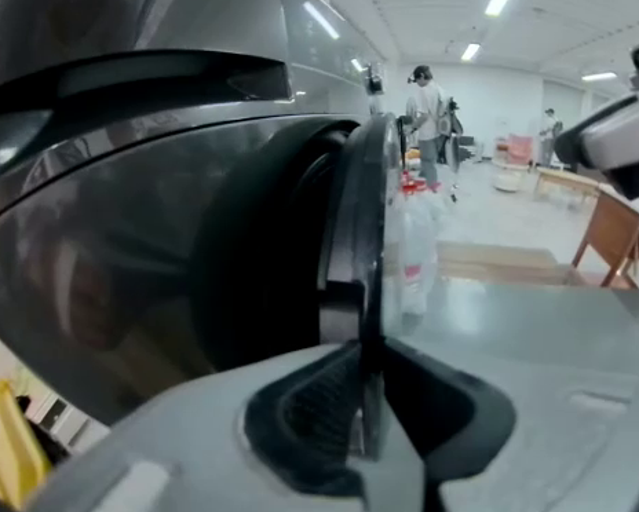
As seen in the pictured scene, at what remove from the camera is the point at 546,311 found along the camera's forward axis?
0.569 meters

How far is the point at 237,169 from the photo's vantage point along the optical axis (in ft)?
0.390

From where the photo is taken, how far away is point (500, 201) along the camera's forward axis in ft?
6.284

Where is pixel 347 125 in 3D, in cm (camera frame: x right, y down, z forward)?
(2.9, -15.8, 22.2)

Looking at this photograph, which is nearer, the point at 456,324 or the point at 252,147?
the point at 252,147

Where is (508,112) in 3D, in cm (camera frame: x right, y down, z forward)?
(403.1, -319.3, 272.1)

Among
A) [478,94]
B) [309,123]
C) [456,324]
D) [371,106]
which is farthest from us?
[478,94]

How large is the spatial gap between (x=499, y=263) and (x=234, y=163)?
1515 millimetres

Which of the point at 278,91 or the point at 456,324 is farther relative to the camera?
the point at 456,324

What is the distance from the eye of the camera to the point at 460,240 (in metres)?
1.481

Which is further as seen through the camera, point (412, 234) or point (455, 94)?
point (455, 94)

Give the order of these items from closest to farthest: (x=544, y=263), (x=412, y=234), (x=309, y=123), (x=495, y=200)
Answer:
(x=309, y=123), (x=412, y=234), (x=544, y=263), (x=495, y=200)

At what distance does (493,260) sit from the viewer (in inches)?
42.15

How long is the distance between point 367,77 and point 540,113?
5848mm

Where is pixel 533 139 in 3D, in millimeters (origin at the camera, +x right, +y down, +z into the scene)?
(4399, -2447, 2504)

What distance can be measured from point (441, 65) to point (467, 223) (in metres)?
4.252

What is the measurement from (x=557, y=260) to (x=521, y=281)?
0.512m

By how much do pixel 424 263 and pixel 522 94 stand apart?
5567 millimetres

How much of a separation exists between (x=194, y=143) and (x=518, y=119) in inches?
230.50

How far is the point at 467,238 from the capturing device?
1.491 m

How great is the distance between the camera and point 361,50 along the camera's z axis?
0.229 m

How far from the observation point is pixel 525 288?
705 mm

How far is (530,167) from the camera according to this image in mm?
2780
